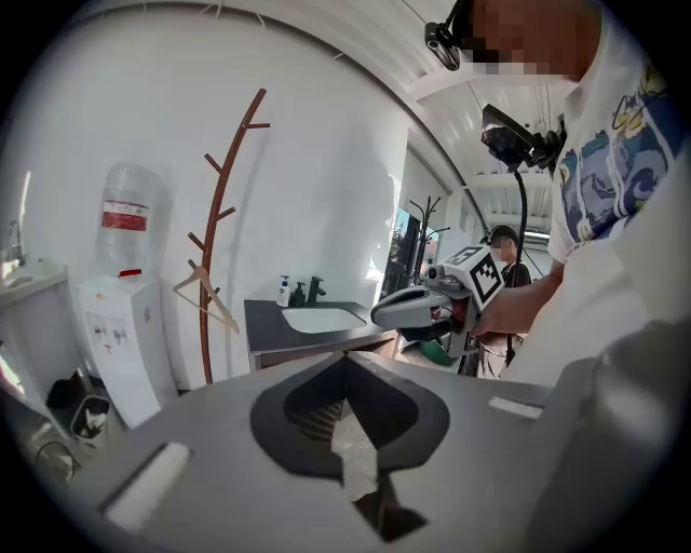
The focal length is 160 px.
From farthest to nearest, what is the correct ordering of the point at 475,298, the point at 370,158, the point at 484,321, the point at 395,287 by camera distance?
the point at 395,287
the point at 370,158
the point at 484,321
the point at 475,298

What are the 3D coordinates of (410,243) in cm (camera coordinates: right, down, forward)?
(85.8, -41.6, 206.4)

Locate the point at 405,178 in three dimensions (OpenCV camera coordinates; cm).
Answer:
(69.4, -112.9, 169.1)

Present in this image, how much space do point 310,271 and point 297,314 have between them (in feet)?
0.99

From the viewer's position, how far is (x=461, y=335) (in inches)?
7.84

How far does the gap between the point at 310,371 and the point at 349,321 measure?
0.85 meters

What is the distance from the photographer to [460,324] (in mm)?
197

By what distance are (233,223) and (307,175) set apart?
0.50 metres

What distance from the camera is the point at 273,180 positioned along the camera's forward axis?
779 mm

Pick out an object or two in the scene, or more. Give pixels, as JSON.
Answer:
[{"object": "clothes hanger", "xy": [213, 305]}]

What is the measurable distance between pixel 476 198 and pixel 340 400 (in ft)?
12.26

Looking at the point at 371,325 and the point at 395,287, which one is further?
the point at 395,287

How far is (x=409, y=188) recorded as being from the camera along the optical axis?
176.4 cm

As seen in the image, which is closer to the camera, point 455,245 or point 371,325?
point 371,325

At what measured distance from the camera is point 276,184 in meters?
0.79

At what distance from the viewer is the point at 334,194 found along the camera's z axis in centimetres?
99.9

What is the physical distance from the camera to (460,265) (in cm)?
19.1

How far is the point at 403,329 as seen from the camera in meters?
0.22
